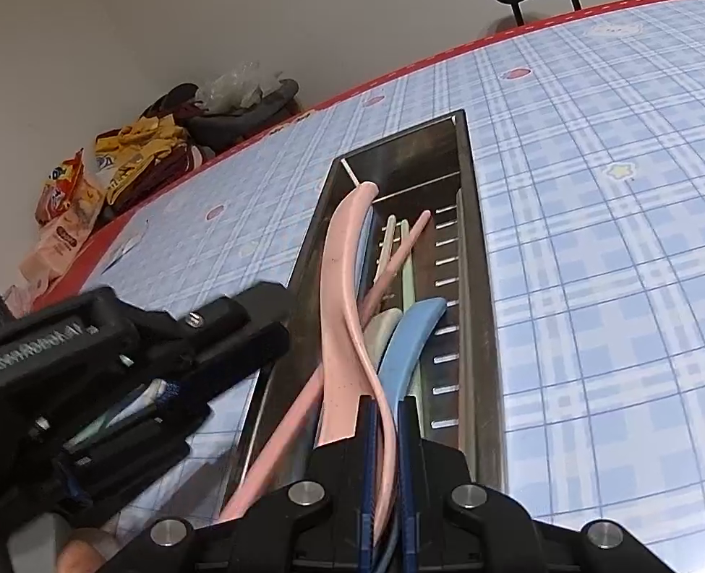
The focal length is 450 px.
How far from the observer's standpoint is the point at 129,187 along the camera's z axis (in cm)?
89.1

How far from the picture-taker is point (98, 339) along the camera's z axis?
0.343 feet

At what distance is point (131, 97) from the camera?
1.206 meters

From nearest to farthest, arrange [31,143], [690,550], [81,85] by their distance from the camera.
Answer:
[690,550]
[31,143]
[81,85]

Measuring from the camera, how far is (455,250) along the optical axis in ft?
0.765

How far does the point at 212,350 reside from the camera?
0.146 meters

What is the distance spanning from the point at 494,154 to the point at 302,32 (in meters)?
1.135

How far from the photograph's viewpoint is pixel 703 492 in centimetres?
9.4

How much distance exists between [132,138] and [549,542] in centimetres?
125.0

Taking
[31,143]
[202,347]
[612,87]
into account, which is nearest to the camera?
[202,347]

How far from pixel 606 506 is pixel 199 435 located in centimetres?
20.9

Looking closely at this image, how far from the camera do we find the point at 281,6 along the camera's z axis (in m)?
1.119

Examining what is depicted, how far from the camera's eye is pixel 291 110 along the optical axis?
1208mm

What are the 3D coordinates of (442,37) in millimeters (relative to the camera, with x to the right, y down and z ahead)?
(248, -718, 1120)

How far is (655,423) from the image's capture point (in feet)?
0.391

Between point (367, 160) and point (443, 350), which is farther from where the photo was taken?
point (367, 160)

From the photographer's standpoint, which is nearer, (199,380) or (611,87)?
(199,380)

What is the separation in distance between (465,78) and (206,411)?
15.98 inches

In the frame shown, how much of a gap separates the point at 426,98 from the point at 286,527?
1.413 ft

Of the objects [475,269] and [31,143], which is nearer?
[475,269]

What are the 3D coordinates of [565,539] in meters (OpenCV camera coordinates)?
(0.040, 0.049, 0.068)

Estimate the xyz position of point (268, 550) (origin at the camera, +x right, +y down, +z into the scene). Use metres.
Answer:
(-0.015, 0.044, 0.064)

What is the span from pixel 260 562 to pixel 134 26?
1.624 m
